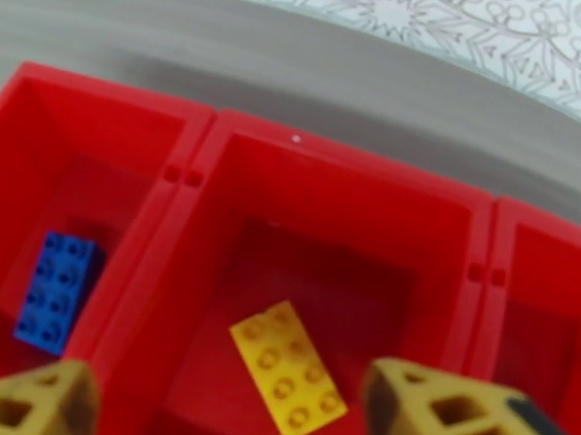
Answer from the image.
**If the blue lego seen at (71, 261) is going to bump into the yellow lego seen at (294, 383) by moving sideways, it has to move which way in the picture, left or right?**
Right

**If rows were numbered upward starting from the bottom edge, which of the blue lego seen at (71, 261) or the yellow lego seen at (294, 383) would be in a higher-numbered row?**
The blue lego

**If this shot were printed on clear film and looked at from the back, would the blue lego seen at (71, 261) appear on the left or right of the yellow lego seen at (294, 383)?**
Right

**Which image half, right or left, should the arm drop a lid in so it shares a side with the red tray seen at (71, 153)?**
Left

